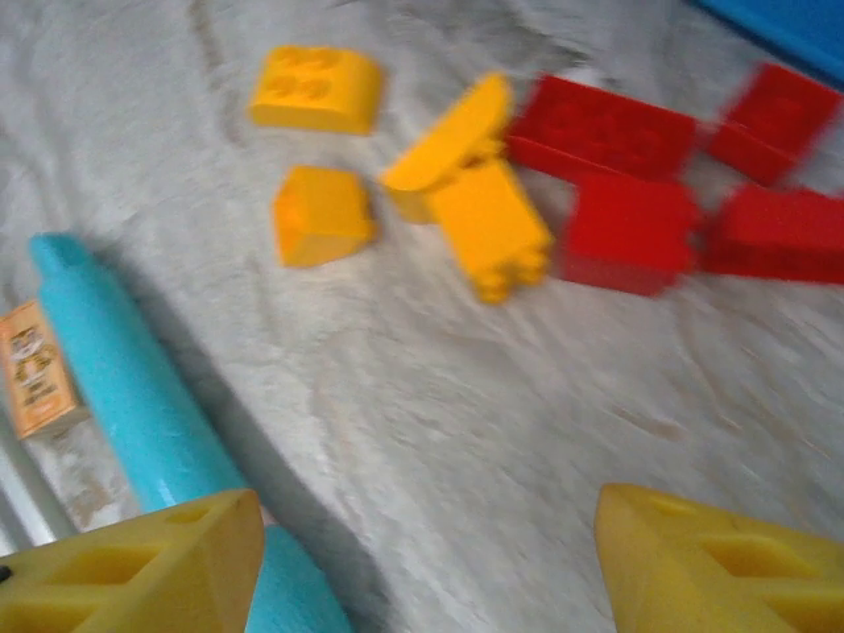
To slide the yellow lego seen at (323, 89) away from the red lego seen at (769, 128), which way do I push it, right or left, from the camera's view? Answer: Left
If a wiper moved rightward across the whole photo, which would it pass later, the yellow lego seen at (323, 89) or the red lego seen at (769, 128)? Answer: The red lego
Bucketing x into two bins where bin 0 is the right half, which does the part of the blue tray seen at (807, 29) fall in, column 1 or column 0? Answer: Column 0
